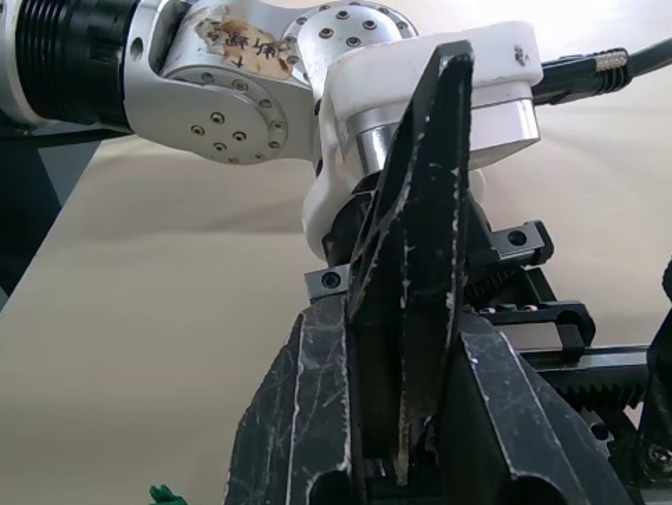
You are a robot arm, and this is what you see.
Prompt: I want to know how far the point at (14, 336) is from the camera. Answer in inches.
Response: 8.7 in

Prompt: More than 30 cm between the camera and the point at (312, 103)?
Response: nope

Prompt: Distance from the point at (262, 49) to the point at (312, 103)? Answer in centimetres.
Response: 2.8 cm

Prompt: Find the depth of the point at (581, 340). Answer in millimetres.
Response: 116 mm

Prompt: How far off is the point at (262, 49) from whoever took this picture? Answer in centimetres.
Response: 21.1 cm

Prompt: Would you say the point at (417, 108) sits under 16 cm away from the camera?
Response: yep

